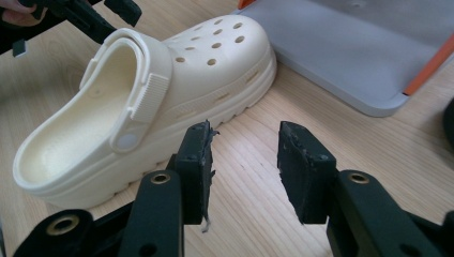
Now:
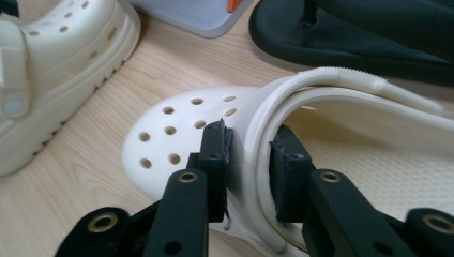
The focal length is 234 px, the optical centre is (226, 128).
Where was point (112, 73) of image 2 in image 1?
[231, 118]
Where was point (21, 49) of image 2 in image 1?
[169, 79]
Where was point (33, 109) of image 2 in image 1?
[141, 145]
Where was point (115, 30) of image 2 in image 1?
[255, 74]
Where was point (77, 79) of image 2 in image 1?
[197, 119]
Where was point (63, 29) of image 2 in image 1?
[211, 62]
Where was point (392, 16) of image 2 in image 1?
out of view
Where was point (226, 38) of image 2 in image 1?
[391, 122]
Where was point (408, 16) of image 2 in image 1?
out of view
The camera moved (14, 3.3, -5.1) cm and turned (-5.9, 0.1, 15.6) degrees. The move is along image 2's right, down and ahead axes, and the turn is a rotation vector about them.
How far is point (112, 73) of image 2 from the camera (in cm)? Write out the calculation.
Match in image 1: (231, 118)
Lens distortion: small
Without the rotation = (231, 118) rotated by (5.9, -0.1, -15.6) degrees = (224, 93)
Shift in x = 224 − 112 = 112 px
Pixels from centre = 224 − 226 = -2 px
Depth = (focal length × move right − pixels from centre × move ahead) / shift = (234 × 14 − (-2) × (-5.1)) / 112 = (3276 − 10.2) / 112 = 3265.8 / 112 = 29.2 cm
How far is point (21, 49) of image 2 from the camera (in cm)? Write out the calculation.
Match in image 1: (169, 79)
Lens distortion: small
Without the rotation = (169, 79) rotated by (5.9, -0.1, -15.6) degrees = (153, 71)
Shift in x = 153 − 21 = 132 px
Pixels from centre = 153 − 226 = -73 px
Depth = (focal length × move right − pixels from centre × move ahead) / shift = (234 × 14 − (-73) × (-5.1)) / 132 = (3276 − 372.3) / 132 = 2903.7 / 132 = 22.0 cm
